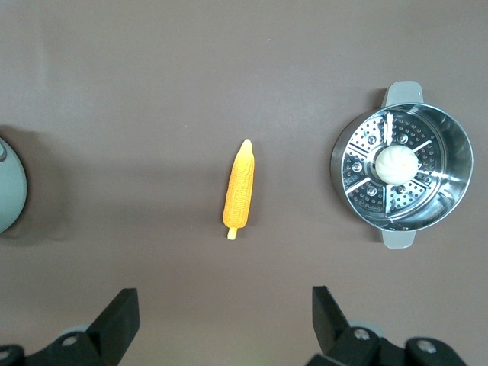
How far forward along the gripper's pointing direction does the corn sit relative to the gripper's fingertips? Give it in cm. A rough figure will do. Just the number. 41
